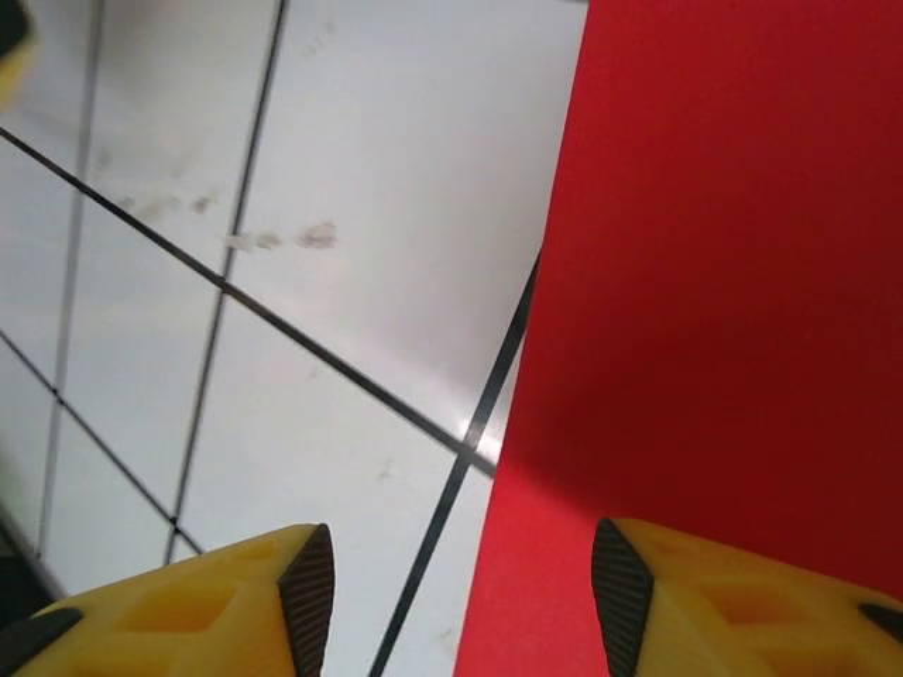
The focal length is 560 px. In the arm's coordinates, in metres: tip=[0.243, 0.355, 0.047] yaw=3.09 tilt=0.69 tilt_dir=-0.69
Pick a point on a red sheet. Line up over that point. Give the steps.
Red sheet: at (710, 388)
Spot straight below the gripper: (547, 492)
Offset right in the picture ≈ 0.033 m
Offset up in the picture ≈ 0.025 m
Picture right, in the arm's axes = (cos(yaw), sin(yaw)) = (cos(3.09), sin(3.09)) = (-0.999, 0.052)
Picture up, in the arm's axes = (-sin(yaw), cos(yaw)) = (-0.052, -0.999)
Move = offset right · picture right + offset up · picture up = 0.033 · (-0.999, 0.052) + 0.025 · (-0.052, -0.999) = (-0.034, -0.023) m
New position = tip + move = (0.243, 0.355) + (-0.034, -0.023) = (0.209, 0.332) m
Distance to move = √((-0.034)² + (-0.023)²) = 0.041 m
Lined up before moving (within 0.02 m)? 0.041 ≥ 0.02, so no
